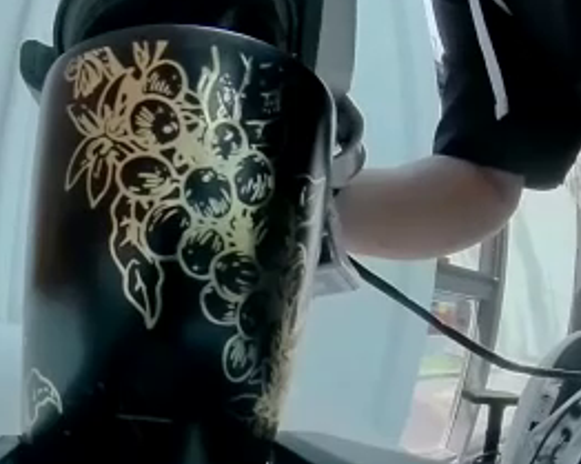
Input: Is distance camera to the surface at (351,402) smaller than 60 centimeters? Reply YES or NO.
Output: NO
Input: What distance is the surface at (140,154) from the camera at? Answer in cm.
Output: 6.7 centimeters
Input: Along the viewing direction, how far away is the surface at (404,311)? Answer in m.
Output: 0.848 meters
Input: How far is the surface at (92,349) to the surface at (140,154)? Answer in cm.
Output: 4.6 centimeters
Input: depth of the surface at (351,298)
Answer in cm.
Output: 77.3 centimeters
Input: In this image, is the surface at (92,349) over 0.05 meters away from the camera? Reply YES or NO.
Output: YES
